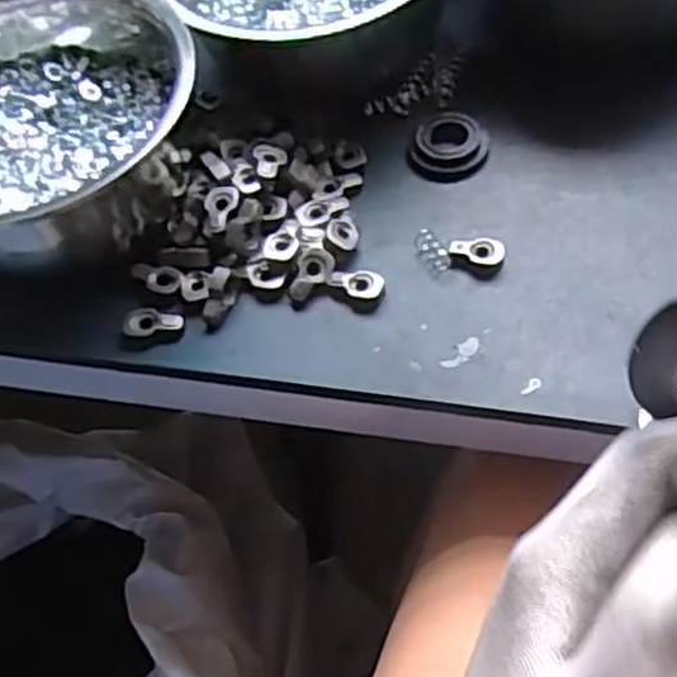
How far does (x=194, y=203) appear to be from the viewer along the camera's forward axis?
468 millimetres

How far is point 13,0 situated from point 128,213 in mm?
111

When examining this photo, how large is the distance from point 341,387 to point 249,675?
298 mm

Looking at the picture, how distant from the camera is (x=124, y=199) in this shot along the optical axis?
0.46 m

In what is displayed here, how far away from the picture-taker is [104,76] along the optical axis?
20.73 inches

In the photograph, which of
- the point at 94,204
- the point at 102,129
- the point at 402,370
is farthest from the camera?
the point at 102,129

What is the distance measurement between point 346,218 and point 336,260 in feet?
0.09

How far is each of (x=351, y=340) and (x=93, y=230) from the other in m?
0.15

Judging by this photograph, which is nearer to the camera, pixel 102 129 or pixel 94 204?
pixel 94 204

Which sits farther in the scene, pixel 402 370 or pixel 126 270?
pixel 126 270

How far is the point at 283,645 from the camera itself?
0.66 m

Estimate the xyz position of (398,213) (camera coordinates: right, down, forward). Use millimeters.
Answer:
(36, -66, 472)

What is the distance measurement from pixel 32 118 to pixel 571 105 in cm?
31.0

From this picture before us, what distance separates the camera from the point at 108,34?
0.47 m

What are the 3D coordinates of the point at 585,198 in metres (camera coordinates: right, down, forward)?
(0.139, -0.076, 0.461)

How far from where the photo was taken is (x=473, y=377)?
0.41m

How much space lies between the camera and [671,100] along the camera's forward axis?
498 millimetres

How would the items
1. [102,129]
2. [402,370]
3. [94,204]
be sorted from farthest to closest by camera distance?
[102,129], [94,204], [402,370]

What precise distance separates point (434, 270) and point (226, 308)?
0.11m

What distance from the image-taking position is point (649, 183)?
45.8 cm

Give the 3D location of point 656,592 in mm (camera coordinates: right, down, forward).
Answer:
(72, 57, 169)

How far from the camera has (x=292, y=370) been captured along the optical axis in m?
0.43
